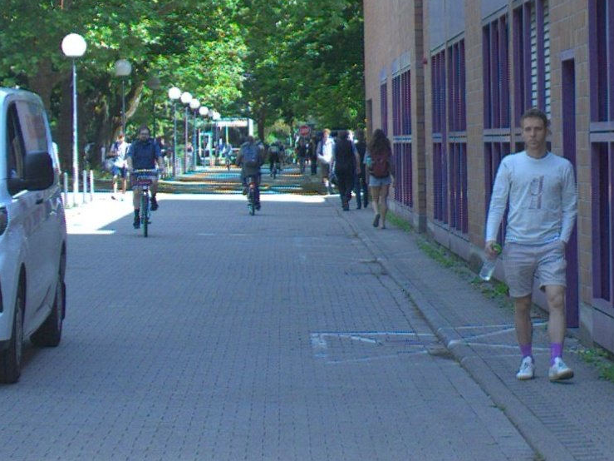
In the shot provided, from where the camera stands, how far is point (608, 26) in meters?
20.4

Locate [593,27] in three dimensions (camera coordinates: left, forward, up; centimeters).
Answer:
(-219, 2166, 153)

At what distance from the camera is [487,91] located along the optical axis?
116ft

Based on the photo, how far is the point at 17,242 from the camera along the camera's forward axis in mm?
18092

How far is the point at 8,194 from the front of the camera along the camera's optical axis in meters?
18.2

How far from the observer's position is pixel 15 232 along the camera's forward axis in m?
17.9

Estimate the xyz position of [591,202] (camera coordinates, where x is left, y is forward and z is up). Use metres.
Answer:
(-1.82, 18.24, 0.18)

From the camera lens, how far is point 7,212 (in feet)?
58.9

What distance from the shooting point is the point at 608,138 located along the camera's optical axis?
20.7 meters

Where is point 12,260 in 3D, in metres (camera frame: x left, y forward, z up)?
(1.83, 17.75, -0.18)

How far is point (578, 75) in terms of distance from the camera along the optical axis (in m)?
22.8

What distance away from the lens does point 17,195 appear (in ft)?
59.8
